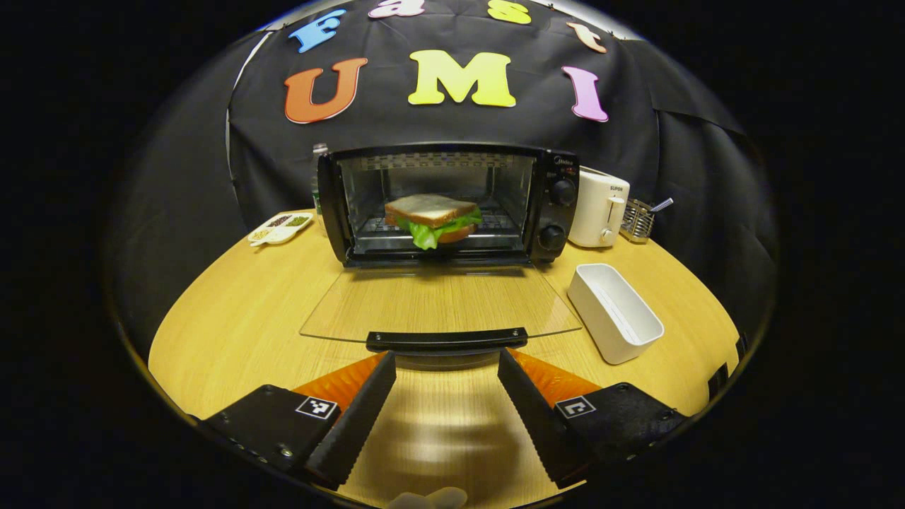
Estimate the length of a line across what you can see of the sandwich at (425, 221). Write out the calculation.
Physical size ~ 13.7 cm
Edges: (385, 221), (481, 221)
Size in the image = 481 - 385 = 96 px
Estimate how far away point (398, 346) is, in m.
0.18
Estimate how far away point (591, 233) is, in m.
0.34
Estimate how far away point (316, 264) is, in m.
0.33
